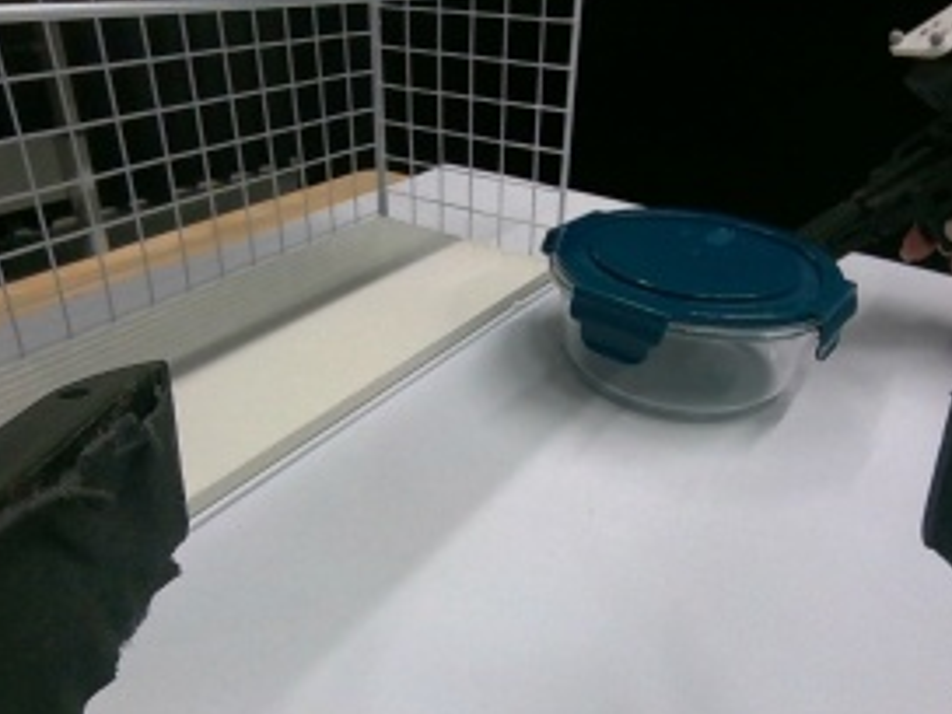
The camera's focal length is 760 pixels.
(1) Does dragging the dark teal clip-on lid rightward take it away from the middle of the image? Answer in JSON.
Solution: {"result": "yes"}
(2) For someone facing the lens head-on, which arm, right or left, would have to reach across their body to touch the dark teal clip-on lid? Answer in JSON.
Solution: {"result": "right"}
(3) If the image were mirrored left to right before planning, on which side, right or left, would the container at x=708, y=302 appear? Answer in JSON.
Solution: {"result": "left"}
